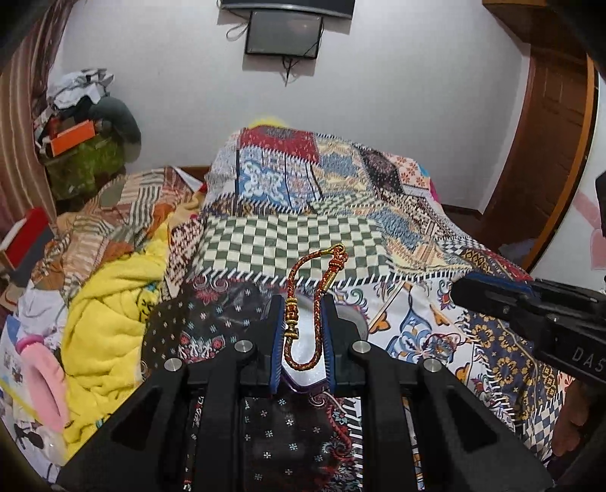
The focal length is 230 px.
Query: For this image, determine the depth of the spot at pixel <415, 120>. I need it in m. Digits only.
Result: 1.32
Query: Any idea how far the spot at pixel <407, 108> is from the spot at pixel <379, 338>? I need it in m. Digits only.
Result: 1.57
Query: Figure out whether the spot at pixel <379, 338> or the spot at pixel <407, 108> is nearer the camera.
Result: spot at pixel <379, 338>
